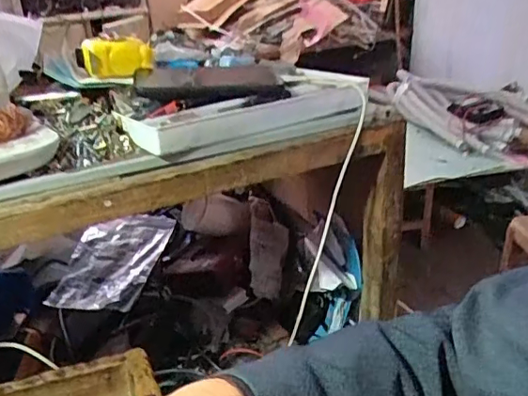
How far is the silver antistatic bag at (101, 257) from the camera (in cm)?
88.9
